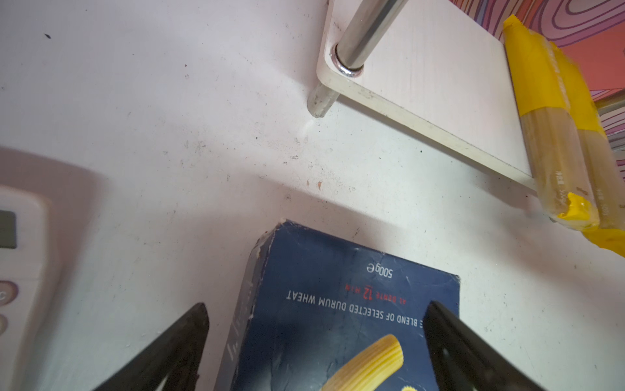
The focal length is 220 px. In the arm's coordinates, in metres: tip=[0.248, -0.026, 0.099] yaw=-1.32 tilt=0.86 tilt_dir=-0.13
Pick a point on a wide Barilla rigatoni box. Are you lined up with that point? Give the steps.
Wide Barilla rigatoni box: at (338, 264)
Spot straight below the gripper: (296, 310)
Offset right in the picture ≈ 0.024 m
Offset up in the picture ≈ 0.021 m
Picture right, in the arm's axes = (cos(yaw), sin(yaw)) = (cos(-1.32), sin(-1.32)) = (0.248, -0.969)
Picture up, in the arm's axes = (-sin(yaw), cos(yaw)) = (0.969, 0.248)
Move = offset right × picture right + offset up × picture up = 0.024 × (0.248, -0.969) + 0.021 × (0.969, 0.248) = (0.026, -0.018) m
New position = tip + move = (0.248, -0.026) + (0.026, -0.018) = (0.274, -0.044) m
Length of the move = √(0.026² + (-0.018)²) = 0.032 m
Lined up (within 0.02 m)? 0.032 ≥ 0.02, so no
